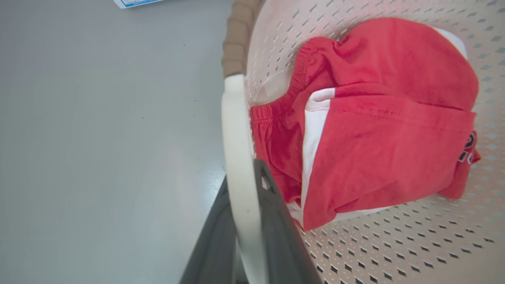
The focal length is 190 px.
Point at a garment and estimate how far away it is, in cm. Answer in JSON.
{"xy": [361, 134], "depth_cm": 14.9}
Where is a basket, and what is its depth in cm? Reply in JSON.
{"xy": [430, 240], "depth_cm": 16.9}
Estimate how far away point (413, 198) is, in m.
0.17
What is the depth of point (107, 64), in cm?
36.1
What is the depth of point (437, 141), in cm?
14.8
